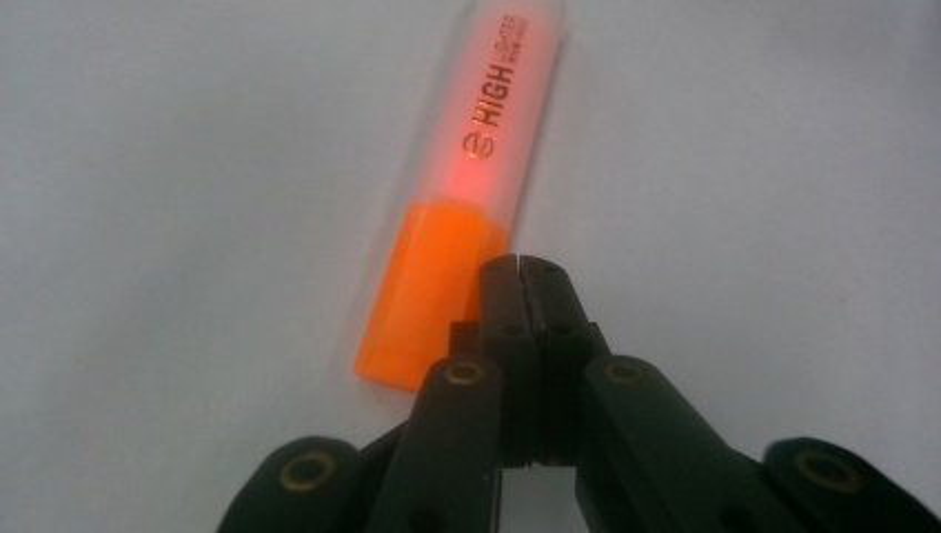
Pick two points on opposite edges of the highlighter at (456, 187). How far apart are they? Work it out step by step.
Real size: about 2.5 cm
Opposite edges: (421, 175), (515, 207)
Size in the image = sqrt((515 - 421)^2 + (207 - 175)^2) = 99 px
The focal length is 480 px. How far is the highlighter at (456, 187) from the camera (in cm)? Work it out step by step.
Distance from the camera = focal length * real size / size in the image = 480 * 2.5 / 99 = 12.1 cm
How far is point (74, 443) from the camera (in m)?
0.095
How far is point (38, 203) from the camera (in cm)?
11.2
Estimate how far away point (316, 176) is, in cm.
12.2
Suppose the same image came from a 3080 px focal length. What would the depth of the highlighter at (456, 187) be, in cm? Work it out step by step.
Distance from the camera = focal length * real size / size in the image = 3080 * 2.5 / 99 = 77.8 cm
